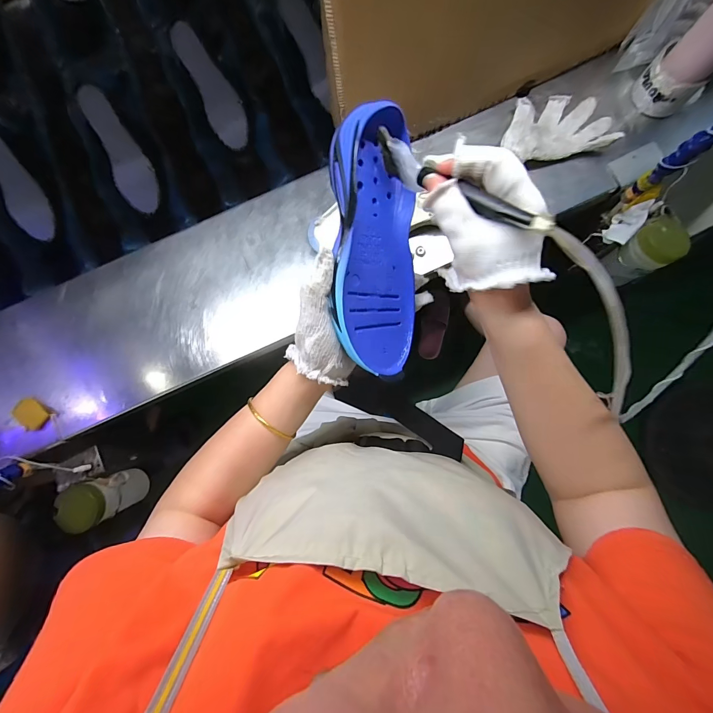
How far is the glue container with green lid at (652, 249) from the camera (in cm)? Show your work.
Edges: (609, 272), (684, 227)
True span ≈ 15.9 cm
Span in the image = √((684 - 609)² + (272 - 227)²) = 87 px
Focal length ≈ 350 px
Depth = focal length × true span / span in the image = 350 × 15.9 / 87 = 64.0 cm
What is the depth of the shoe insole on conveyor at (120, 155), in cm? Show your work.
Edges: (83, 86), (154, 212)
True span ≈ 24.8 cm
Span in the image = √((154 - 83)² + (212 - 86)²) = 145 px
Depth = focal length × true span / span in the image = 350 × 24.8 / 145 = 59.9 cm
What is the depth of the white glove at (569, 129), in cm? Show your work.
Edges: (500, 141), (624, 134)
True span ≈ 19.8 cm
Span in the image = √((624 - 500)² + (141 - 134)²) = 124 px
Depth = focal length × true span / span in the image = 350 × 19.8 / 124 = 55.9 cm
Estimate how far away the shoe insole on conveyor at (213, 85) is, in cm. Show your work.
Edges: (180, 21), (242, 149)
True span ≈ 24.7 cm
Span in the image = √((242 - 180)² + (149 - 21)²) = 142 px
Depth = focal length × true span / span in the image = 350 × 24.7 / 142 = 60.9 cm
